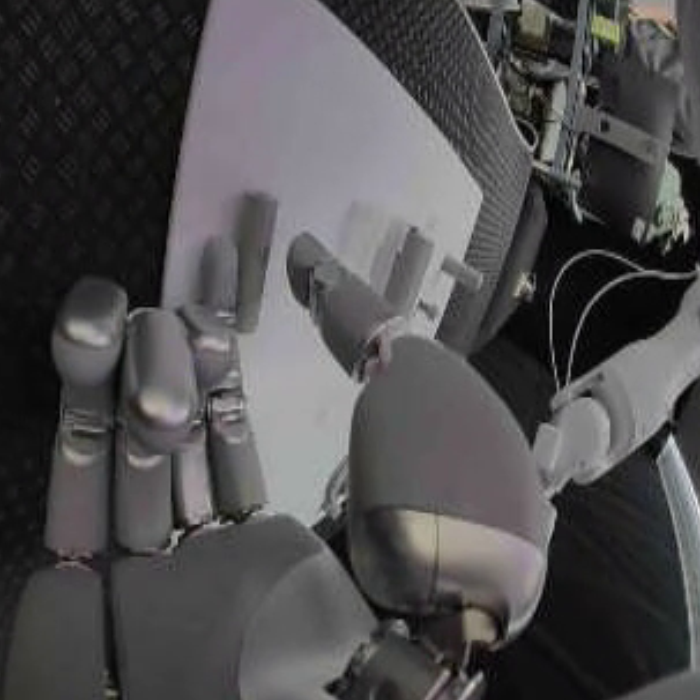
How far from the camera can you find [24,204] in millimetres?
54

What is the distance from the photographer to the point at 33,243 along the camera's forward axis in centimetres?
6.1

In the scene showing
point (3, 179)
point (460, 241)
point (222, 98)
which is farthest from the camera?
point (460, 241)

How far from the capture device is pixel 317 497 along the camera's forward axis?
1.136 feet

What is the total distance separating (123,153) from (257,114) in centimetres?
5.5

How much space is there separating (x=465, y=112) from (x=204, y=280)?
282mm

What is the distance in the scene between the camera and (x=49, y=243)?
0.066 meters

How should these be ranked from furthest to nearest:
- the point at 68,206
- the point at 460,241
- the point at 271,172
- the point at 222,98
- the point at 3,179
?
the point at 460,241 → the point at 271,172 → the point at 222,98 → the point at 68,206 → the point at 3,179

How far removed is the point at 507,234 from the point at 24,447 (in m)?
0.755

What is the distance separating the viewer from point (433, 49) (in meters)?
0.186

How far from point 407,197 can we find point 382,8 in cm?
10.9

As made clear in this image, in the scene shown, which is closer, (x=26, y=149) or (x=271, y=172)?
(x=26, y=149)

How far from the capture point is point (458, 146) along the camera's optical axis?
27.4cm

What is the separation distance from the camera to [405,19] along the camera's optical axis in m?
0.152

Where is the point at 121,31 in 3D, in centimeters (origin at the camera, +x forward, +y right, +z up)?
(5.7, -6.5, 8.2)

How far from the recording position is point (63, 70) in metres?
0.049

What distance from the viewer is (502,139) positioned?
1.277ft

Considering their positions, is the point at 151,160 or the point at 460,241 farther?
the point at 460,241

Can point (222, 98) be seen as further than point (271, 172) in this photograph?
No

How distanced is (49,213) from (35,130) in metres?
0.023

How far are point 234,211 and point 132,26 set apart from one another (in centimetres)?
7.0

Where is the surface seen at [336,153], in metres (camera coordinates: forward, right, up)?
(0.150, -0.004, 0.082)

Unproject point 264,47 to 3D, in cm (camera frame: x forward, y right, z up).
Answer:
(9.6, -2.8, 9.6)
